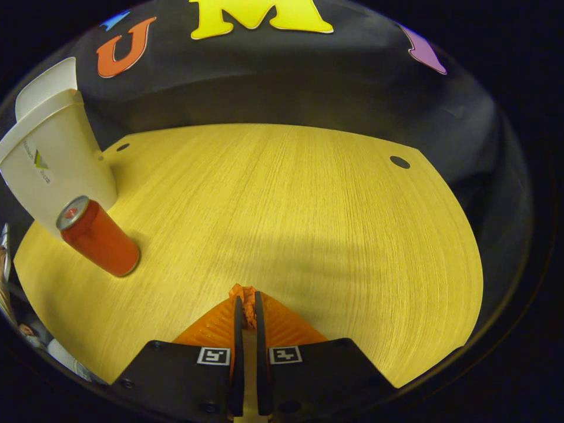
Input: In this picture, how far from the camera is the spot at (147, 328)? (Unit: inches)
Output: 5.0 inches
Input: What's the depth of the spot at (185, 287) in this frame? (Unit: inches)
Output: 6.8 inches
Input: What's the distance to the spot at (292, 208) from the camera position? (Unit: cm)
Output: 26.6 centimeters
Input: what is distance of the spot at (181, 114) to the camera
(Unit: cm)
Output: 45.2 centimeters
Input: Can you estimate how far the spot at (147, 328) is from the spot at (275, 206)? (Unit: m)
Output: 0.248 meters
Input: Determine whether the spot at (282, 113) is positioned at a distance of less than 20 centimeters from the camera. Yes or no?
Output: no
